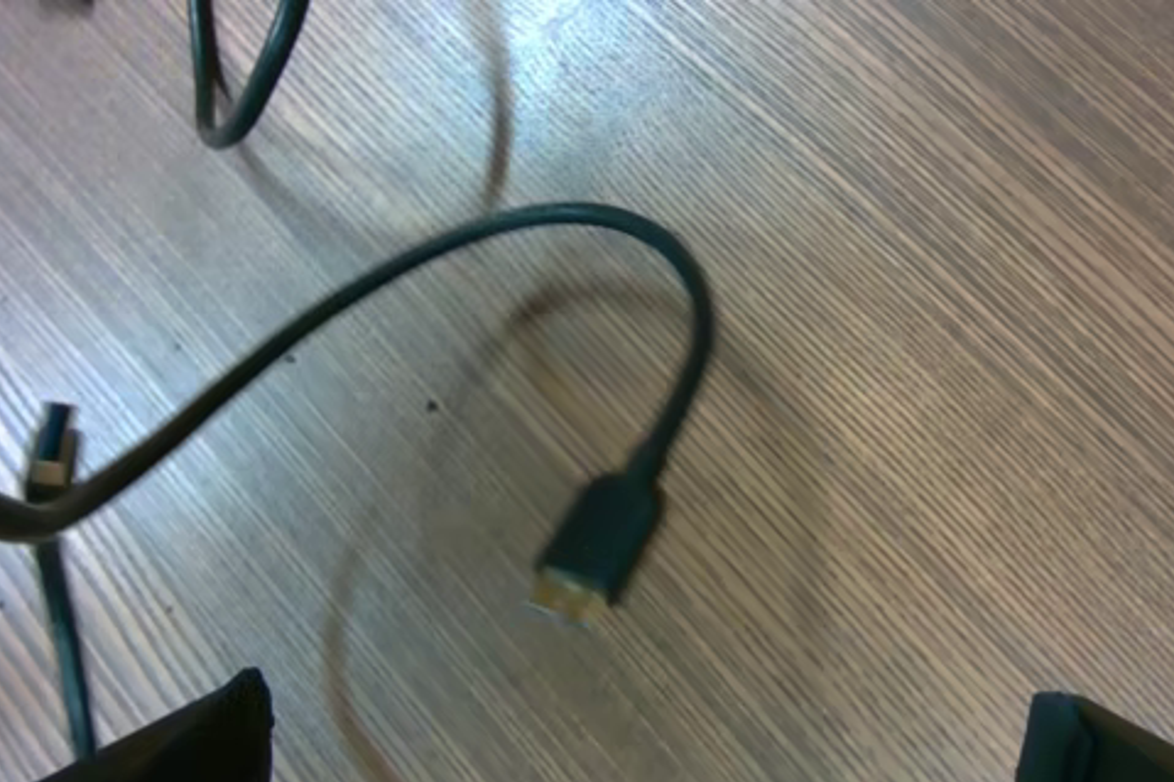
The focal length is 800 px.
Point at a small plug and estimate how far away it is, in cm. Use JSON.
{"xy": [599, 542], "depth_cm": 22.2}
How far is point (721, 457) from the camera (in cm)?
21.8
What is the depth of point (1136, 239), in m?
0.202
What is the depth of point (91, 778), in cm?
6.8
